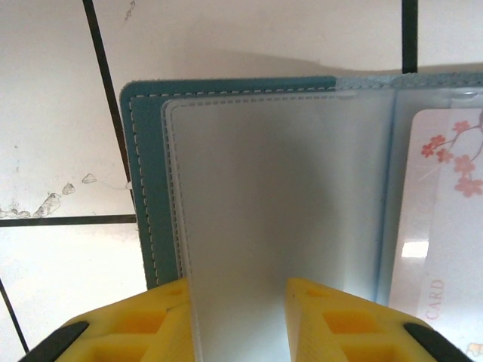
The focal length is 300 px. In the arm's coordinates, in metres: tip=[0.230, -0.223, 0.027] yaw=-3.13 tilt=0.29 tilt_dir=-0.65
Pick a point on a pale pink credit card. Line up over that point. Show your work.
Pale pink credit card: pixel (436, 286)
Going straight down, the gripper lands at: (250, 274)
Offset right in the image ~ 0.061 m
Offset up in the image ~ -0.002 m
Image right, in the arm's axes = (cos(yaw), sin(yaw)) = (cos(-3.13), sin(-3.13)) = (-1.000, -0.012)
Image up, in the arm's axes = (-sin(yaw), cos(yaw)) = (0.012, -1.000)
Move = offset right * image right + offset up * image up = 0.061 * (-1.000, -0.012) + (-0.002) * (0.012, -1.000) = (-0.061, 0.001) m
New position = tip + move = (0.230, -0.223) + (-0.061, 0.001) = (0.169, -0.222) m
Length of the move = sqrt((-0.061)**2 + 0.001**2) = 0.061 m
Lined up before moving (within 0.02 m)? 0.061 >= 0.02, so no
